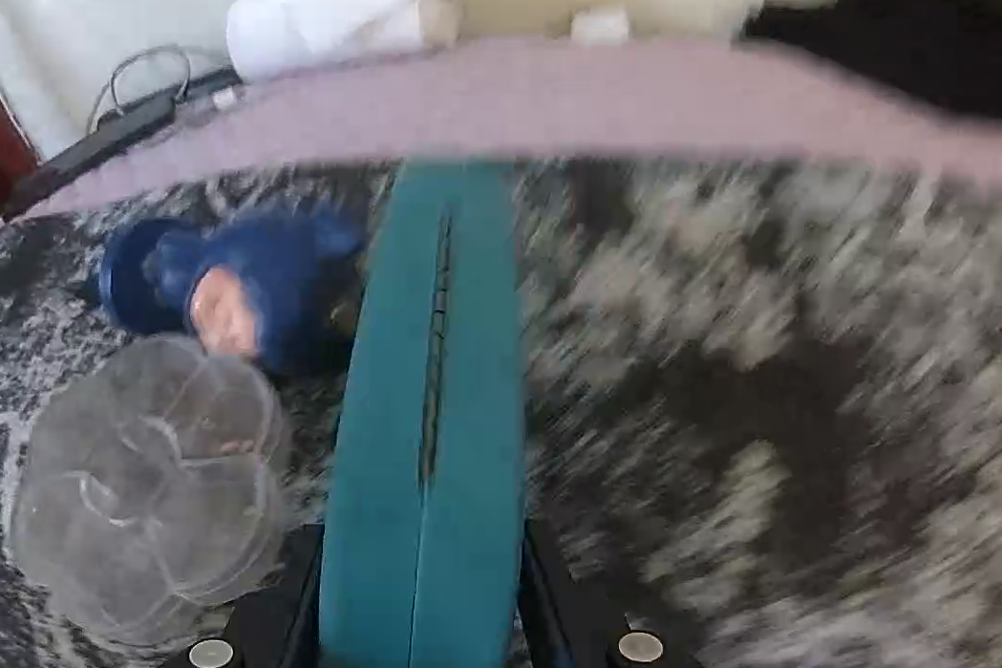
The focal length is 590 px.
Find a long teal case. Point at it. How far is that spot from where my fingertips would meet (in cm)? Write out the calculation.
Where the fingertips would meet: pixel (427, 554), depth ≈ 12.9 cm
Long teal case: pixel (427, 401), depth ≈ 10.4 cm
Forward = object depth − fingertip depth = 10.4 − 12.9 = -2.5 cm
Right of the fingertips ≈ 0.0 cm
Down from the fingertips ≈ -3.5 cm
Straight-line distance = √(forward² + right² + down²) = √((-2.5)² + 0.0² + (-3.5)²) = 4.3 cm
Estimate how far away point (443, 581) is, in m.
0.09
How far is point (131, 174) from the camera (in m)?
0.33
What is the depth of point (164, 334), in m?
0.20
